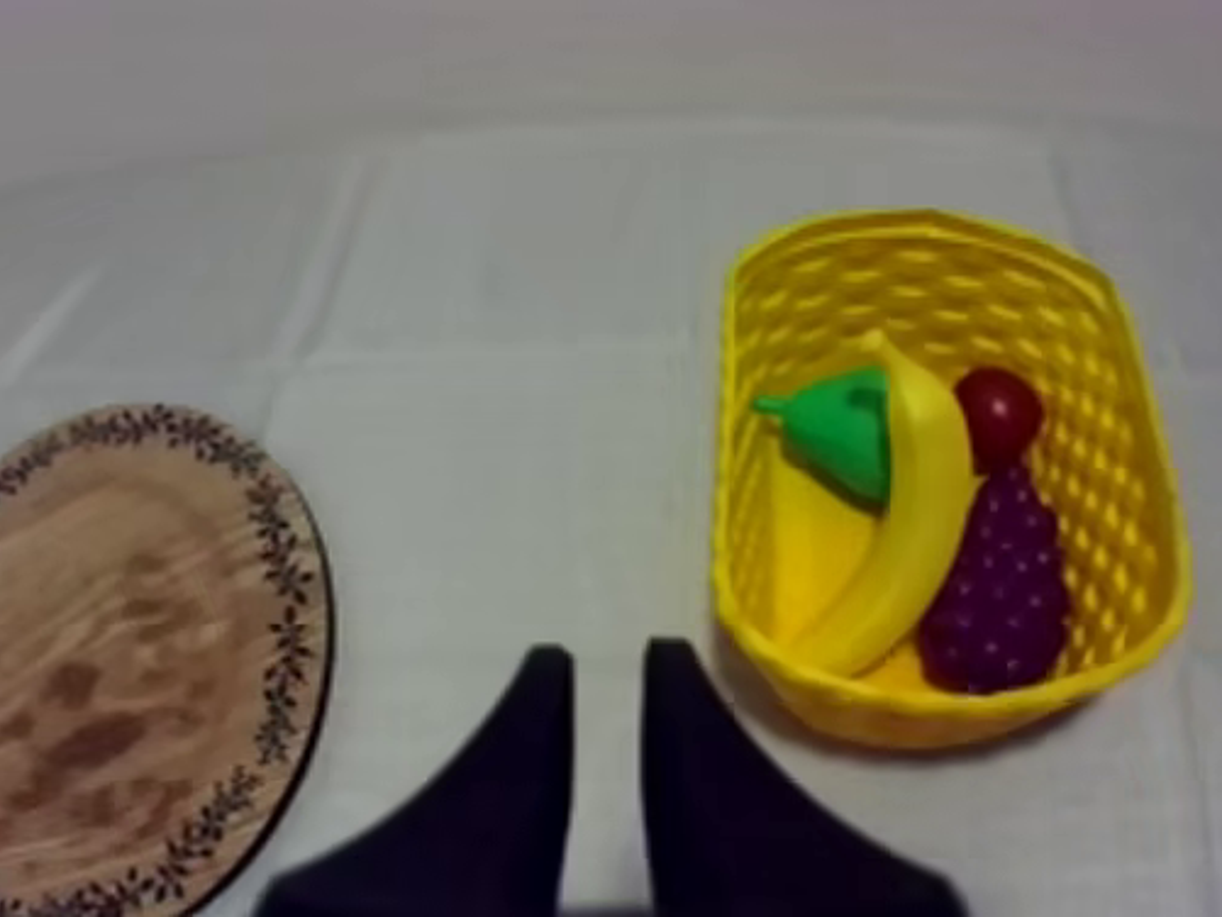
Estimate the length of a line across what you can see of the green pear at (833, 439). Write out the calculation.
Real size: about 5.5 cm
Edges: (817, 382), (850, 499)
Size in the image = sqrt((850 - 817)^2 + (499 - 382)^2) = 122 px
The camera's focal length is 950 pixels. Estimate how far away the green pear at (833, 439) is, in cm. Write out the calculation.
Distance = focal length * real size / size in the image = 950 * 5.5 / 122 = 42.8 cm
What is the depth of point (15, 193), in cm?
63.1
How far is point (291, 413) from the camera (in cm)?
48.7
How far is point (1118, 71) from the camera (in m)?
0.536
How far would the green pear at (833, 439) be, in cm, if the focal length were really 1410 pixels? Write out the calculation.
Distance = focal length * real size / size in the image = 1410 * 5.5 / 122 = 63.6 cm
